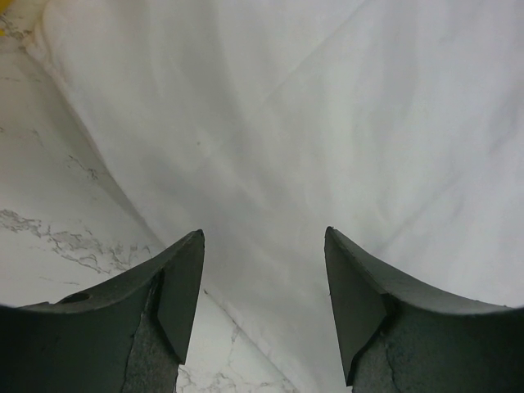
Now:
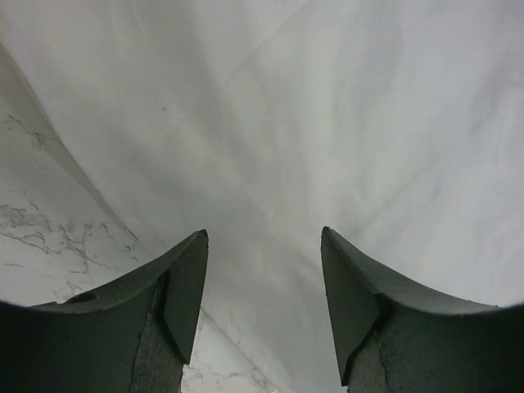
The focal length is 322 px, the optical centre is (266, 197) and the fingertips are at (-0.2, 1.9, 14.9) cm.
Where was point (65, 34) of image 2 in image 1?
[115, 84]
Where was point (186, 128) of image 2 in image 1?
[217, 158]
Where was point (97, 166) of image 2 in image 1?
[141, 196]
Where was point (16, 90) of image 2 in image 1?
[75, 134]
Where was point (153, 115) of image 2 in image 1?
[189, 149]
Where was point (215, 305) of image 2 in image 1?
[247, 319]
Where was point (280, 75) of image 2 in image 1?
[302, 107]
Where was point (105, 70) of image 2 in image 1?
[147, 112]
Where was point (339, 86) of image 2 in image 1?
[358, 114]
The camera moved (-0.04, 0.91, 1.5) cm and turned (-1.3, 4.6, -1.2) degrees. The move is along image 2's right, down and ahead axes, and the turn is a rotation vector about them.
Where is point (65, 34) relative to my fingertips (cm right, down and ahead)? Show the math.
Match in image 1: (115, 84)
Lens distortion: small
With the camera's turn undone = (115, 84) rotated by (1.3, -4.6, 1.2) degrees = (83, 67)
Shift in y = 67 - 34 = 33 px
Pixels from centre = 67 - 197 = -130 px
Depth = (focal length × move down - pixels from centre × move ahead) / shift = (322 × 0.91 - (-130) × 1.5) / 33 = (293.02 - (-195)) / 33 = 488.02 / 33 = 14.8 cm
Right of the camera ≈ -9.4 cm
Down from the camera ≈ -7.6 cm
Offset = (right, down, depth) - fingertips = (-9.4, -7.6, 14.8) - (-0.2, 1.9, 14.9) = (-9.2, -9.5, -0.1) cm
Between the fingers? no
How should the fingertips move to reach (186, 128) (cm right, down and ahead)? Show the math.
Match in image 1: (217, 158)
Lens distortion: small
With the camera's turn undone = (217, 158) rotated by (1.3, -4.6, 1.2) degrees = (191, 149)
Shift in y = 149 - 128 = 21 px
Pixels from centre = 149 - 197 = -48 px
Depth = (focal length × move down - pixels from centre × move ahead) / shift = (322 × 0.91 - (-48) × 1.5) / 21 = (293.02 - (-72)) / 21 = 365.02 / 21 = 17.4 cm
Right of the camera = (x - centre x) × depth / focal length = (186 - 266) × 17.4 / 322 = -4.3 cm
Down from the camera = (y - centre y) × depth / focal length = (128 - 197) × 17.4 / 322 = -3.7 cm
Offset = (right, down, depth) - fingertips = (-4.3, -3.7, 17.4) - (-0.2, 1.9, 14.9) = (-4.1, -5.6, 2.5) cm
Between the fingers? no
